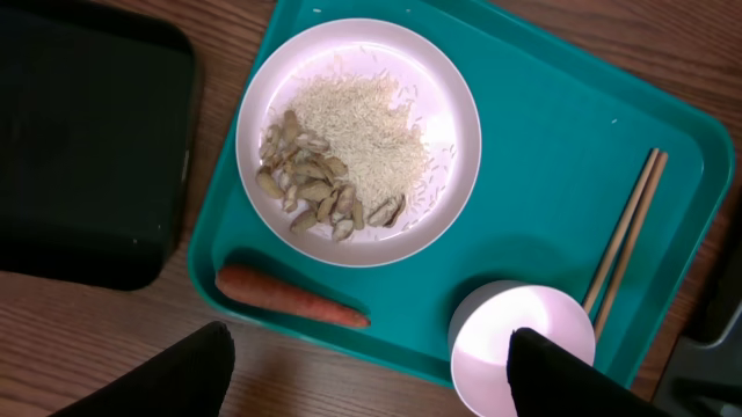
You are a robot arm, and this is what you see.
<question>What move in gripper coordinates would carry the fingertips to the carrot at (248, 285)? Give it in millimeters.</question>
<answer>94 left; 106 down; 161 forward</answer>
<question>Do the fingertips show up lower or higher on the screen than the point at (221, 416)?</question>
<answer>Higher</answer>
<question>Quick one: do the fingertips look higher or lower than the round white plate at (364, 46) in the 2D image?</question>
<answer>Lower</answer>
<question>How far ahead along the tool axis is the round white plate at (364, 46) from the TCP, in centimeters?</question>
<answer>24.2</answer>
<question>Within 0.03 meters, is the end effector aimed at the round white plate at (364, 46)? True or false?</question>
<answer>False</answer>
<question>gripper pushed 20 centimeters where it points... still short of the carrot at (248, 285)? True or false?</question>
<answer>False</answer>
